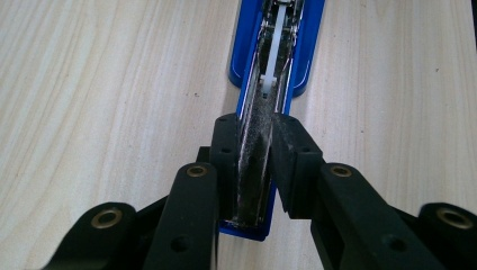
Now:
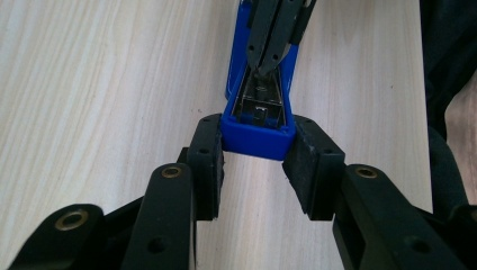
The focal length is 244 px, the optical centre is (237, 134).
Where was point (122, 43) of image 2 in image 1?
[105, 13]
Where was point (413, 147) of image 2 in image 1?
[467, 145]
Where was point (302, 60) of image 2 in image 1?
[324, 35]
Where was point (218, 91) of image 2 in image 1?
[220, 71]
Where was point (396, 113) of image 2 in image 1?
[443, 101]
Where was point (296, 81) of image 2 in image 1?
[317, 61]
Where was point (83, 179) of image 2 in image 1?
[48, 177]
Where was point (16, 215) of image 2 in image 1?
out of view
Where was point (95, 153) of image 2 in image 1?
[64, 145]
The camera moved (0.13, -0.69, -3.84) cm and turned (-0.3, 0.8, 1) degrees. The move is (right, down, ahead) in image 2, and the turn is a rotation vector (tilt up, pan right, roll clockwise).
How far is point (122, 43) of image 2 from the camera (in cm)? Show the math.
Match in image 1: (105, 13)
Lens distortion: small
Without the rotation = (105, 13) rotated by (0.3, -0.8, -1) degrees = (98, 13)
Disparity in y = 13 - 43 = -30 px
Pixels from centre = 13 - 134 = -121 px
Depth = (focal length * move down - pixels from centre * move ahead) / disparity = (244 * (-0.69) - (-121) * (-3.84)) / (-30) = (-168.36 - 464.64) / (-30) = -633 / (-30) = 21.1 cm
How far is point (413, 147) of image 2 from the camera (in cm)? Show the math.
Match in image 1: (467, 145)
Lens distortion: small
Without the rotation = (467, 145) rotated by (0.3, -0.8, -1) degrees = (461, 140)
Disparity in x = 461 - 413 = 48 px
Pixels from centre = 461 - 237 = 224 px
Depth = (focal length * move right - pixels from centre * move ahead) / disparity = (244 * 0.13 - 224 * (-3.84)) / 48 = (31.72 - (-860.16)) / 48 = 891.88 / 48 = 18.6 cm
